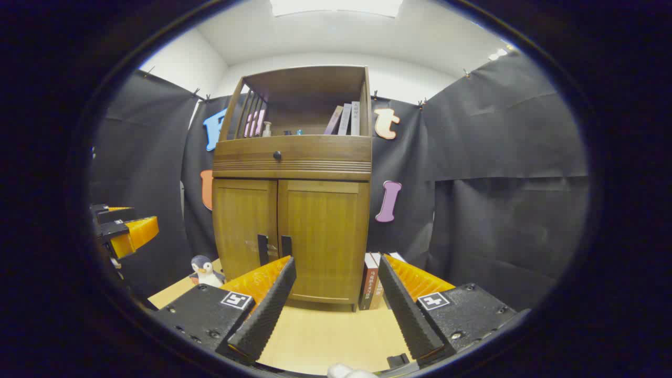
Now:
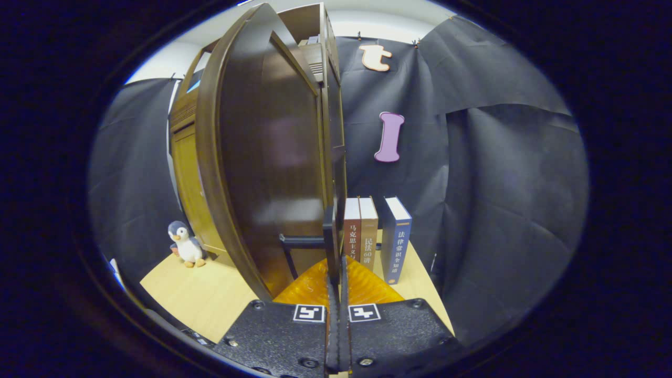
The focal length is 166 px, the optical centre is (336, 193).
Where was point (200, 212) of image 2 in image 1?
[239, 257]
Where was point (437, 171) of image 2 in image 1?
[423, 228]
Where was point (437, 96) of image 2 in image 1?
[430, 164]
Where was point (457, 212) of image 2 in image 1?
[438, 259]
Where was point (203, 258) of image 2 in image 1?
hidden
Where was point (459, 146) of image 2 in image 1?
[443, 208]
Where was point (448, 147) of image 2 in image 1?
[434, 208]
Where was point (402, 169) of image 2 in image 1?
[395, 227]
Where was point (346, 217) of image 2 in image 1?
[369, 266]
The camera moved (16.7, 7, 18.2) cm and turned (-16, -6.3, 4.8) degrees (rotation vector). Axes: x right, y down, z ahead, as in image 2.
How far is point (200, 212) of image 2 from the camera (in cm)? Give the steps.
In image 1: (239, 257)
Lens distortion: too large to triangulate
Depth by eye: about 42.4 cm
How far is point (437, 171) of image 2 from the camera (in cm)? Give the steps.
In image 1: (423, 228)
Lens distortion: too large to triangulate
Depth by eye: about 83.5 cm
